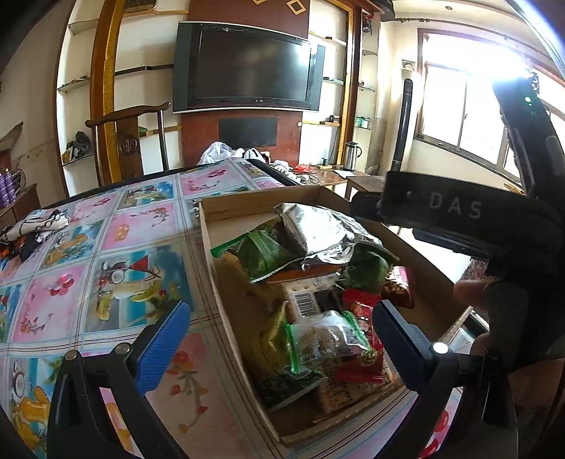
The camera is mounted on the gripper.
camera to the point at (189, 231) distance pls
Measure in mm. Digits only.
296

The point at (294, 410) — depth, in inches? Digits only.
4.5

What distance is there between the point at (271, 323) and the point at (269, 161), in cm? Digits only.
186.2

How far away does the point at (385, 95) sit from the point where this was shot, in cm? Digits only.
203.2

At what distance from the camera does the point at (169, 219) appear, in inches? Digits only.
12.7

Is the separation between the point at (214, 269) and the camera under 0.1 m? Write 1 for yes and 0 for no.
0

